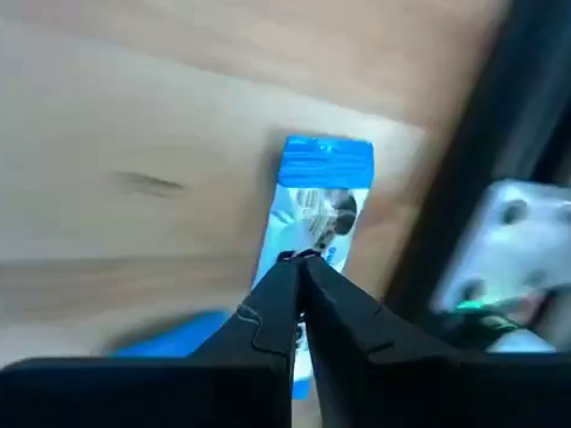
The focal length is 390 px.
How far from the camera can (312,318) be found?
89mm

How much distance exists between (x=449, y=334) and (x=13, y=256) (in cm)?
14.8

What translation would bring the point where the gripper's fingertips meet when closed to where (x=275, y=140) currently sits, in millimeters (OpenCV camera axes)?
(-9, -41, 6)

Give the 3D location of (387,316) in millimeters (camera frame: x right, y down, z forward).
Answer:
(19, 19, 71)

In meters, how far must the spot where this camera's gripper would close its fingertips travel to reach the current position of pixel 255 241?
0.03

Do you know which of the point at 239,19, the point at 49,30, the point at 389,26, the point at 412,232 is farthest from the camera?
the point at 412,232

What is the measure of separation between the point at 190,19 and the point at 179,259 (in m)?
0.07

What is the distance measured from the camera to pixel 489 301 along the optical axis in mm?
161

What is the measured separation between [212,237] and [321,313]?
0.05m

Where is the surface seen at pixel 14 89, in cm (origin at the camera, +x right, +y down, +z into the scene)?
(-5.6, -2.6, 7.7)

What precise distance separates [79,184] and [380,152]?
9.8cm

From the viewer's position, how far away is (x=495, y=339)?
14.6 cm

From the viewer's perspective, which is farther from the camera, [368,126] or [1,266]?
[368,126]

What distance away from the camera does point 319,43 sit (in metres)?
0.11

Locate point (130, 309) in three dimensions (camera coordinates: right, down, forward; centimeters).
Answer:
(-4.7, 2.9, 11.3)

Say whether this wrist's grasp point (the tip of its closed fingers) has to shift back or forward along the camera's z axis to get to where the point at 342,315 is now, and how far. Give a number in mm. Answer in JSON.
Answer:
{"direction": "back", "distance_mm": 38}

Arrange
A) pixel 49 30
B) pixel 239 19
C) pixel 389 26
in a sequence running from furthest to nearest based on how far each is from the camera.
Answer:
pixel 389 26 → pixel 239 19 → pixel 49 30

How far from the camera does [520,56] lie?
0.476 ft

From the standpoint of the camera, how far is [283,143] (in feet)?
0.38

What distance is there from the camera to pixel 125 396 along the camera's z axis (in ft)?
0.11

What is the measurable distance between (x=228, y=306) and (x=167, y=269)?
0.03 m

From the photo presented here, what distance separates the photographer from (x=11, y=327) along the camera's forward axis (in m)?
0.10

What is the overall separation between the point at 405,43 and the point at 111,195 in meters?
0.10

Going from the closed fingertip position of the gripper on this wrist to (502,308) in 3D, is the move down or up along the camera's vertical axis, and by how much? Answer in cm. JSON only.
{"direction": "down", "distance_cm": 2.1}

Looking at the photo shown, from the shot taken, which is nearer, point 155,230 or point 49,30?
point 49,30

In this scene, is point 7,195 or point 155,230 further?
point 155,230

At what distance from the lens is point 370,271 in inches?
6.56
